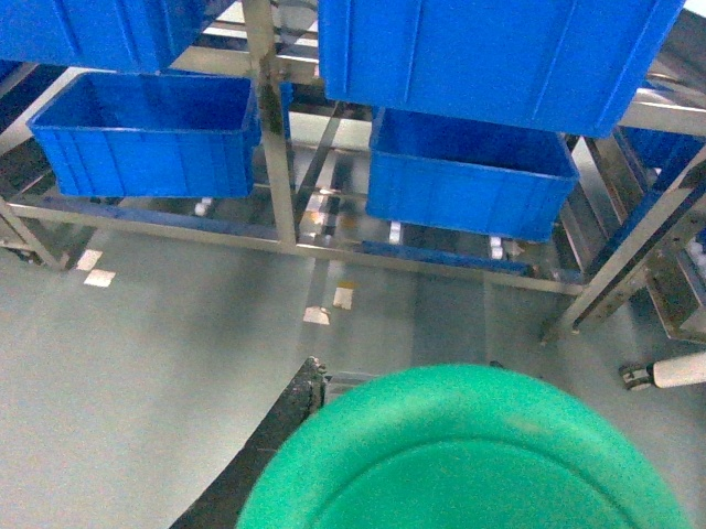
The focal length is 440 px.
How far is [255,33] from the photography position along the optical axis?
58.2cm

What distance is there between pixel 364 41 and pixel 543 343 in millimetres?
914

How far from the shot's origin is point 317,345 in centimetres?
108.4

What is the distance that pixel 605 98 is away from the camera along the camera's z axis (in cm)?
44.2

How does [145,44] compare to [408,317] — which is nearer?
[145,44]

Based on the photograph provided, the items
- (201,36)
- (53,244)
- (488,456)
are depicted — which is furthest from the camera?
(53,244)

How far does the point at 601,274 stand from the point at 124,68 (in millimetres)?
875

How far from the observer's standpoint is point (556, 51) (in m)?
0.42

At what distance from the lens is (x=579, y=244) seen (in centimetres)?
100.6

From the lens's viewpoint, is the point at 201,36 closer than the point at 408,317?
Yes

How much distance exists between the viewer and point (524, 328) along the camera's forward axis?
1.14m

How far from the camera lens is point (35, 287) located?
1.15 m

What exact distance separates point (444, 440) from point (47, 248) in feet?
4.26

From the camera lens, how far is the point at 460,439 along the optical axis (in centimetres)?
6.9

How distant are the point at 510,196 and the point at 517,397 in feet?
2.99

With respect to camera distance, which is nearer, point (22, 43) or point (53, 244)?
point (22, 43)

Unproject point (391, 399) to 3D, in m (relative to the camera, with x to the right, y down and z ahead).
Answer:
(0.005, 0.021, 0.073)

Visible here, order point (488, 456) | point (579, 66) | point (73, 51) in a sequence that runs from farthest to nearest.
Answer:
point (73, 51)
point (579, 66)
point (488, 456)

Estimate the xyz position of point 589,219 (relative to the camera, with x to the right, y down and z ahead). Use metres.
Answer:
(0.521, -0.124, 1.006)

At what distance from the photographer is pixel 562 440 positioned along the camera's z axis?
2.71 inches

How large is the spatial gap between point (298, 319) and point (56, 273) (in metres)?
0.67

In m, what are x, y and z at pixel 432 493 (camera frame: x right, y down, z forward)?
(0.011, 0.035, 0.070)

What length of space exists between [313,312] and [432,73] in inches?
30.68
